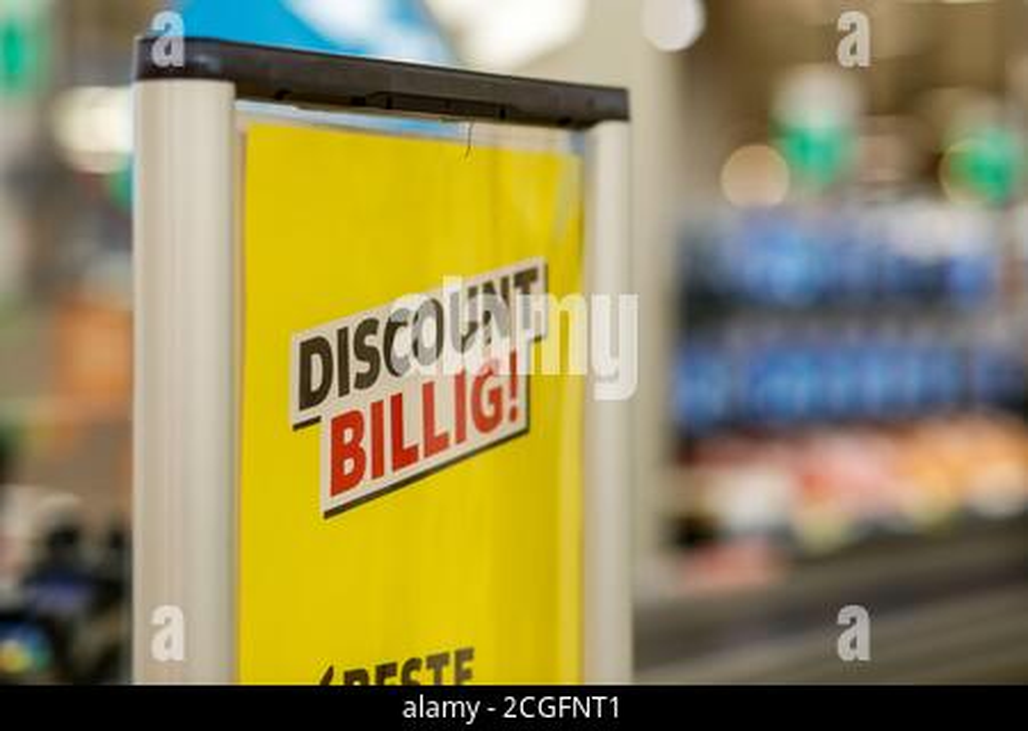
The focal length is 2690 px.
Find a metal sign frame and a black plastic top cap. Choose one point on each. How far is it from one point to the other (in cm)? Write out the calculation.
Metal sign frame: pixel (211, 323), depth ≈ 188.7 cm
Black plastic top cap: pixel (382, 83), depth ≈ 199.1 cm
Difference across the image ≈ 21.3 cm
Depth difference = 199.1 - 188.7 = 10.4 cm
Distance = √(difference across the image² + depth difference²) = √(21.3² + 10.4²) = 23.7 cm
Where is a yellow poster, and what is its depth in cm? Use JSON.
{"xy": [398, 426], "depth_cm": 205.4}
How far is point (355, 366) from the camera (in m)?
2.02
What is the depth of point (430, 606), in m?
2.08
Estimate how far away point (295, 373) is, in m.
1.98
